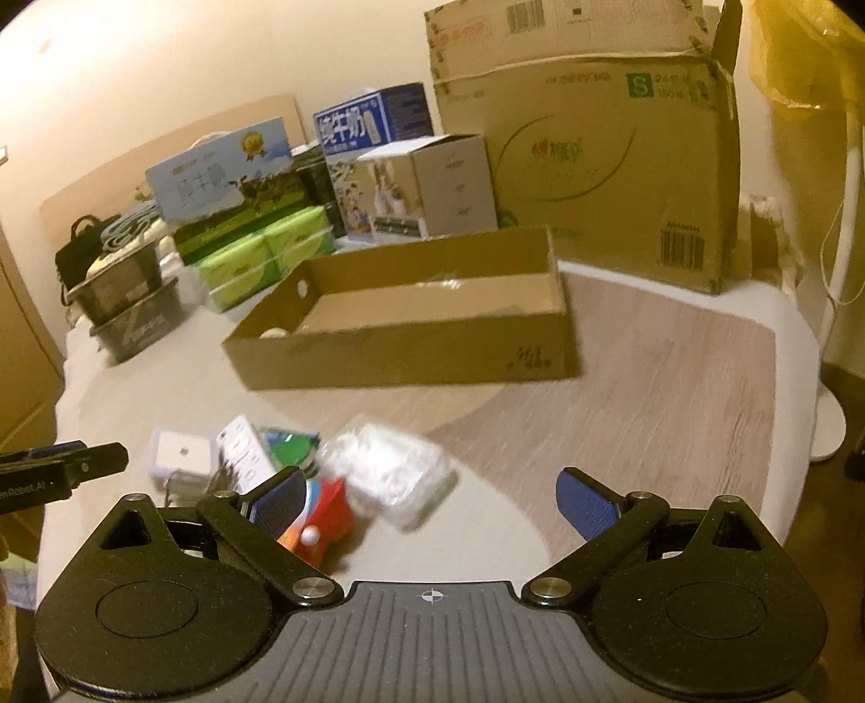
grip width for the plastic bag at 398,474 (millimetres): 65
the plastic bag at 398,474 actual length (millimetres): 96
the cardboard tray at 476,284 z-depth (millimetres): 509
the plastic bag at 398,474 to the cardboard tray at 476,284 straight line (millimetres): 318
